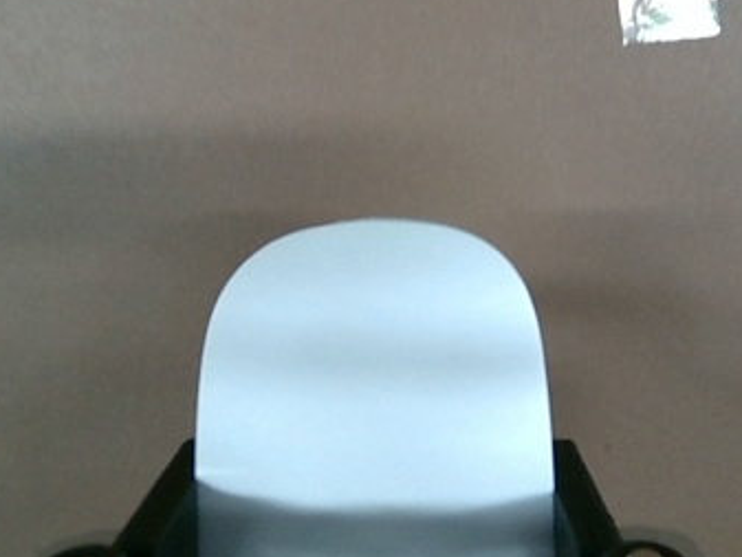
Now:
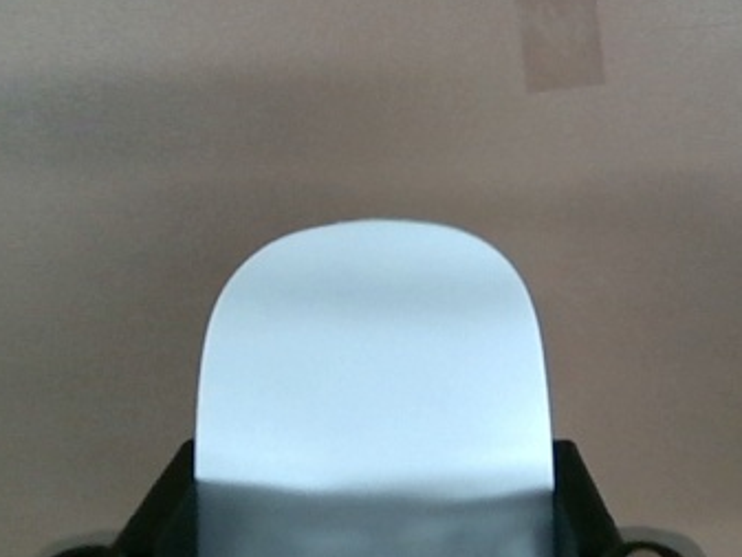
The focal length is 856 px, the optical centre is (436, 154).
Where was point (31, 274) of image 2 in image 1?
out of view
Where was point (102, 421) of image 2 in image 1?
[64, 454]
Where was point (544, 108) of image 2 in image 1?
[645, 66]
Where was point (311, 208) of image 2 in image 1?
[345, 184]
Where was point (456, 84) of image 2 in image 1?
[535, 32]
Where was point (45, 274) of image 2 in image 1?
[3, 261]
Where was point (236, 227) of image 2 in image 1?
[249, 208]
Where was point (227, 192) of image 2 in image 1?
[240, 162]
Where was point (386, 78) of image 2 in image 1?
[447, 22]
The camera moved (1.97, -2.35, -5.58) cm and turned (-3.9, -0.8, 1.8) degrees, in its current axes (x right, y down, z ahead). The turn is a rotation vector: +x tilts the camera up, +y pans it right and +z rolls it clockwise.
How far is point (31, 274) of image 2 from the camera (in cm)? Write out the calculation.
In image 1: out of view, so can't triangulate
Depth by eye ≈ 28.2 cm
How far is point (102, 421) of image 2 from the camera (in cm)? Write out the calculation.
In image 1: (64, 454)
Lens distortion: small
Corrected for the turn = (64, 454) rotated by (3.9, 0.8, -1.8) degrees = (94, 399)
Disparity in y = 399 - 421 = -22 px
Pixels from centre = 399 - 154 = 245 px
Depth = (focal length · move down - pixels from centre · move ahead) / disparity = (856 · (-2.35) - 245 · (-5.58)) / (-22) = (-2011.6 - (-1367.1)) / (-22) = -644.5 / (-22) = 29.3 cm
